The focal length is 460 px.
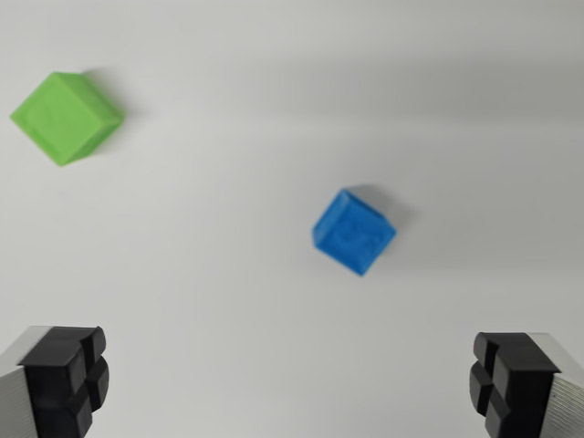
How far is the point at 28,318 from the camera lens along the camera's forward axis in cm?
47.5

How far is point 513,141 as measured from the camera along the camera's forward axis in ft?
1.458

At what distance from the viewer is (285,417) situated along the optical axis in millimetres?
514

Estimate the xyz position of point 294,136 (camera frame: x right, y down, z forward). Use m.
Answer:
(-0.005, -0.080, 0.437)

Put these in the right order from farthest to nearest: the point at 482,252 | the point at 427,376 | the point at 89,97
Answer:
the point at 427,376 → the point at 482,252 → the point at 89,97

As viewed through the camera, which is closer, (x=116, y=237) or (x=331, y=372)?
(x=116, y=237)

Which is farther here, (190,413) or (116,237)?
(190,413)

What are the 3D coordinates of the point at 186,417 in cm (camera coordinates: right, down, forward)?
(-12.4, 21.6, 51.0)

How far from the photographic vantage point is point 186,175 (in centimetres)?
44.3

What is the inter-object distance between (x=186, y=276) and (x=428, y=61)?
1.018ft

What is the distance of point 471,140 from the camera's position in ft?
1.453

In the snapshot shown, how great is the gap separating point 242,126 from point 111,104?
11.9cm

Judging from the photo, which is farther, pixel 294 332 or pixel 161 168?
pixel 294 332

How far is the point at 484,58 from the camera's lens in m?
0.424

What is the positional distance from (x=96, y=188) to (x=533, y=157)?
0.421 meters

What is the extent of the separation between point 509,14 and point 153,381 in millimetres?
502

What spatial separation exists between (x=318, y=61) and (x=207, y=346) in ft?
1.008

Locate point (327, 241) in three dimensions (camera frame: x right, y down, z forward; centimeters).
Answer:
(2.4, 1.8, 40.9)

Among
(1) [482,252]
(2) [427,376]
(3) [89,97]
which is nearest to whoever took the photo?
(3) [89,97]

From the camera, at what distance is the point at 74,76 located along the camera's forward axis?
398 millimetres

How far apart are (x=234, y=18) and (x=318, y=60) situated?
8.2 cm

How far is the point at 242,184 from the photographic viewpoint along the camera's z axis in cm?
44.7

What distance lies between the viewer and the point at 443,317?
0.489 metres
